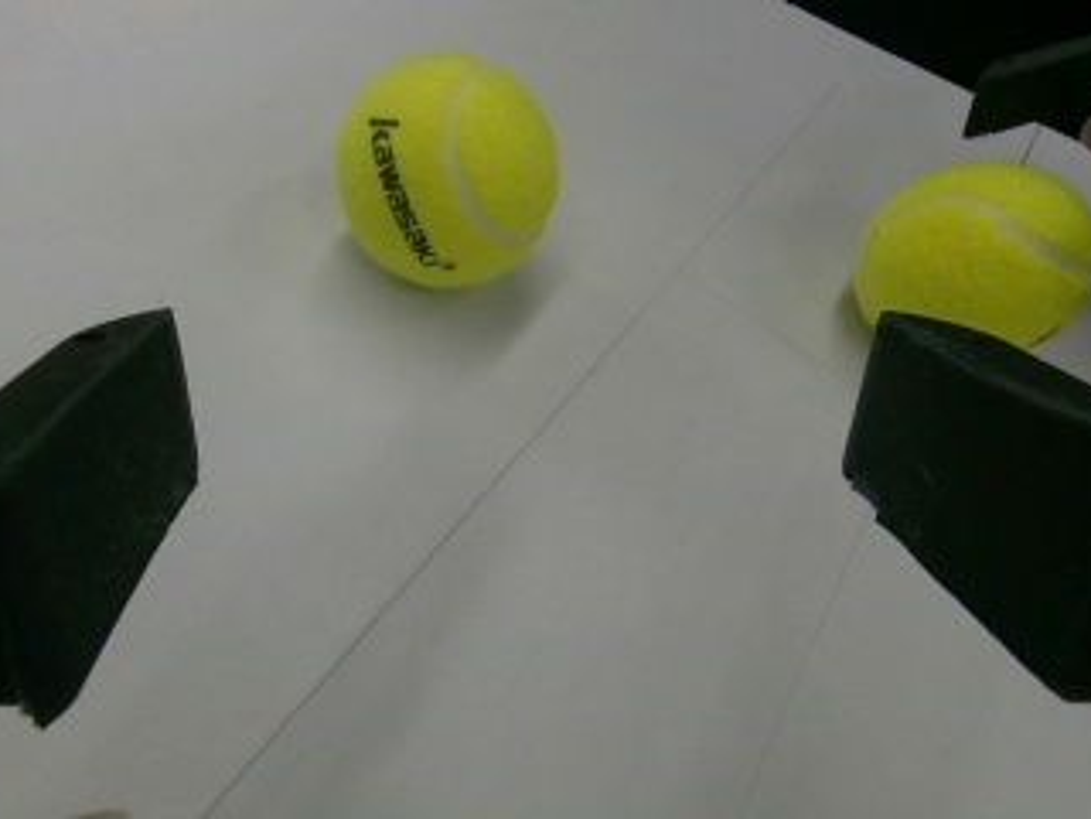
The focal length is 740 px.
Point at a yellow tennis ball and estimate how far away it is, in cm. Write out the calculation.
Pixel: (444, 141)
Opposite edges: (448, 56), (448, 288)
Apparent size = 288 - 56 = 232 px
Actual size: about 6.2 cm
Distance from the camera = focal length * actual size / apparent size = 740 * 6.2 / 232 = 19.8 cm
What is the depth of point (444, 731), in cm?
16.3
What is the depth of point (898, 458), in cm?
8.5
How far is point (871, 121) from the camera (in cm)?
35.6
